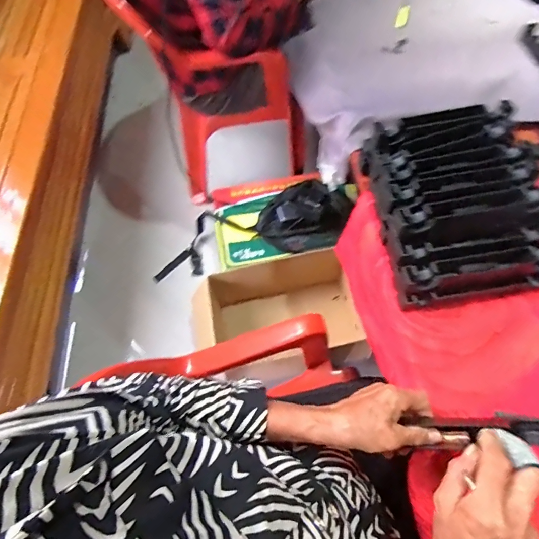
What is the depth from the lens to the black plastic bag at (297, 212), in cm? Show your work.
Opposite edges: (258, 216), (348, 216)
Actual size across the view ≈ 23.9 cm
Size in pixels = 348 - 258 = 90 px
Focal length ≈ 390 px
Depth = focal length * actual size / size in pixels = 390 * 23.9 / 90 = 103.6 cm
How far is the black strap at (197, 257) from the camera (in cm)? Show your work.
Opposite edges: (154, 281), (233, 221)
Actual size across the view ≈ 29.4 cm
Size in pixels = sqrt((233 - 154)^2 + (281 - 221)^2) = 99 px
Depth = focal length * actual size / size in pixels = 390 * 29.4 / 99 = 115.8 cm
